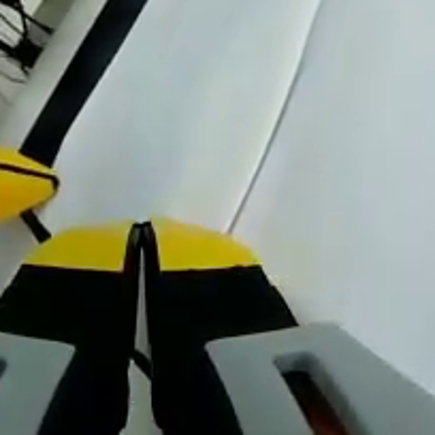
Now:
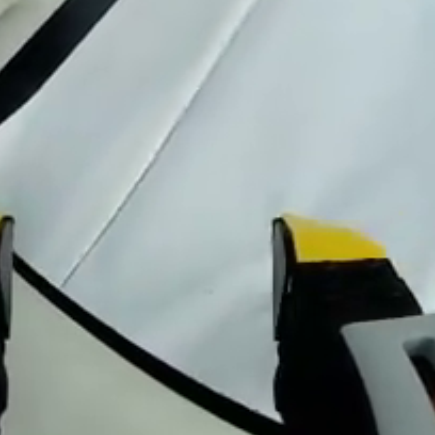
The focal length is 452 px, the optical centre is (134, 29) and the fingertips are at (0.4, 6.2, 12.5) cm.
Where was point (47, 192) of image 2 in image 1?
[153, 163]
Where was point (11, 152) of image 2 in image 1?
[99, 128]
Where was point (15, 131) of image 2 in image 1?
[102, 103]
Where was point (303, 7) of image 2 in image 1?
out of view
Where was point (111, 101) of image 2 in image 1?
[220, 20]
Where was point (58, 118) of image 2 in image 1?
[152, 69]
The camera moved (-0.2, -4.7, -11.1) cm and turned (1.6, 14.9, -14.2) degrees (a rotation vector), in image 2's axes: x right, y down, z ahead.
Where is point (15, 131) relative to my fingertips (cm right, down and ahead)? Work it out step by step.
In image 1: (102, 103)
Lens distortion: small
Without the rotation = (102, 103) rotated by (-1.6, -14.9, 14.2) degrees = (-41, 95)
Parallax in x = -41 - 15 = -56 px
Pixels from centre = -41 - 134 = -175 px
Depth = (focal length * move right - pixels from centre * move ahead) / parallax = (452 * (-0.2) - (-175) * (-11.1)) / (-56) = (-90.4 - 1942.5) / (-56) = -2032.9 / (-56) = 36.3 cm
Right of the camera: about -9.9 cm
Down from the camera: about 8.5 cm
Offset = (right, down, depth) - fingertips = (-9.9, 8.5, 36.3) - (0.4, 6.2, 12.5) = (-10.3, 2.3, 23.8) cm
Between the fingers? no
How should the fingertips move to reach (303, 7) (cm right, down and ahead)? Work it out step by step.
In image 1: out of view, so can't triangulate
Estimated depth: about 27.2 cm
Right of the camera: about 10.7 cm
Down from the camera: about -1.4 cm
Offset = (right, down, depth) - fingertips = (10.7, -1.4, 27.2) - (0.4, 6.2, 12.5) = (10.3, -7.6, 14.7) cm
Between the fingers? no
